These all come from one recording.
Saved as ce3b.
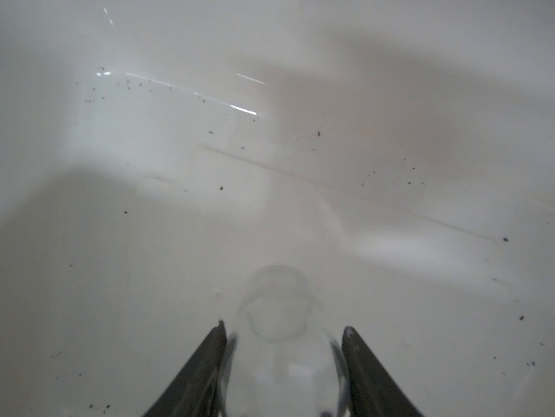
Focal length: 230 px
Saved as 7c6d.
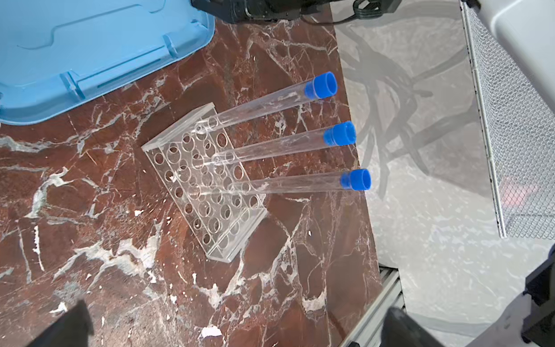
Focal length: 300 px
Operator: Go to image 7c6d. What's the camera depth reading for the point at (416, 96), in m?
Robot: 0.600m
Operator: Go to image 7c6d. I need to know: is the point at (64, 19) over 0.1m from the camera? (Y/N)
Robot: Y
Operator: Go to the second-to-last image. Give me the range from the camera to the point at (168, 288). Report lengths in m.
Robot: 0.128m
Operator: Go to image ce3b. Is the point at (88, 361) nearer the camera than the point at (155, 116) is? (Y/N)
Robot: N
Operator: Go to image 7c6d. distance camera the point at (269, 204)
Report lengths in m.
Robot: 0.404m
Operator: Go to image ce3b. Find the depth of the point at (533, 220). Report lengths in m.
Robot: 0.121m
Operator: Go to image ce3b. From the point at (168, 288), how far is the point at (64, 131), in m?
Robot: 0.086m
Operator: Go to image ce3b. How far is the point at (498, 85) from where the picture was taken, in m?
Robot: 0.107m
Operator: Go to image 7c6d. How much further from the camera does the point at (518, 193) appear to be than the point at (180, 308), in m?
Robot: 0.187m
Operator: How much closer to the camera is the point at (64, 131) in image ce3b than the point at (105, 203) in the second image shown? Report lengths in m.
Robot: 0.130m
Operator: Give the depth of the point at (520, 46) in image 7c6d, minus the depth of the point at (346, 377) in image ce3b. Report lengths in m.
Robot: 0.118m
